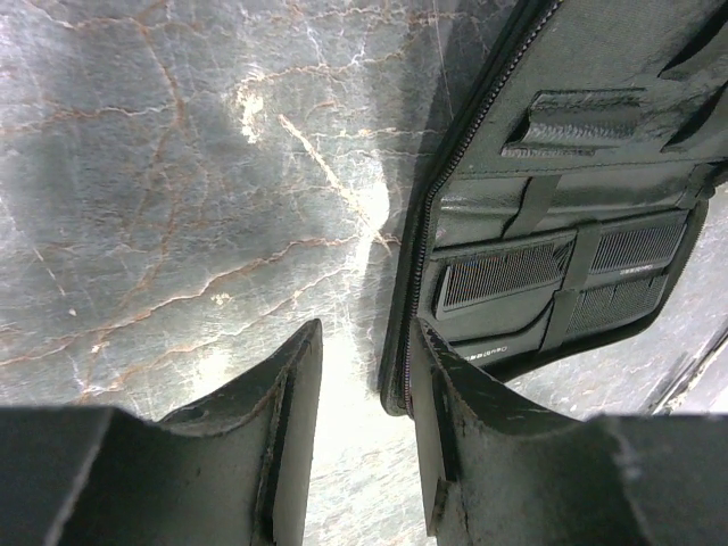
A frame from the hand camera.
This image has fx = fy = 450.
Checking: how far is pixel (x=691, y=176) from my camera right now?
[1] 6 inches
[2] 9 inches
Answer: 2
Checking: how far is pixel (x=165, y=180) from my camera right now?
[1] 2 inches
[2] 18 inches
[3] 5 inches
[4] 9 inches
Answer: 3
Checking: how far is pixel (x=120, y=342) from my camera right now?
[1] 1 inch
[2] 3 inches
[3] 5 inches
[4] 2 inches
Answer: 3
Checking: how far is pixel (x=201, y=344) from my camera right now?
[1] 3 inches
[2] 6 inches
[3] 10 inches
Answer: 2
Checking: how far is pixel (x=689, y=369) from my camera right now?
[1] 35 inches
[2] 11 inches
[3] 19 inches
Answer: 3
